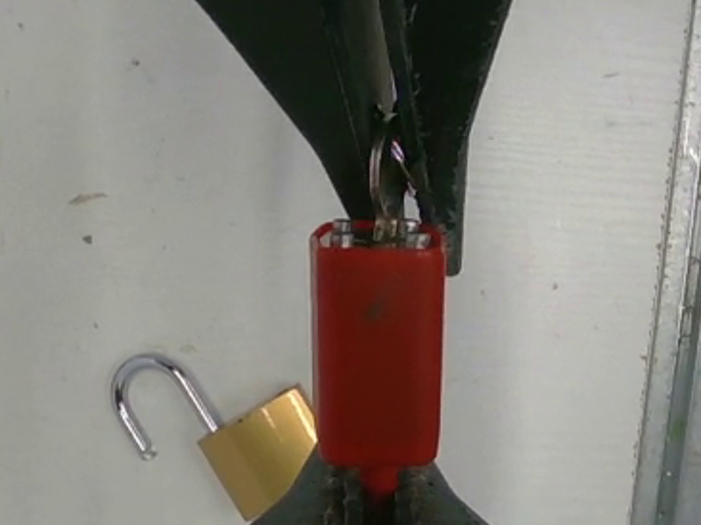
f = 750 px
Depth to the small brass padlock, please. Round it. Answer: Approximately 30 centimeters.
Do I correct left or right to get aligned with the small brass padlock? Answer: Left.
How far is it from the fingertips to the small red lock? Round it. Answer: Approximately 6 centimeters.
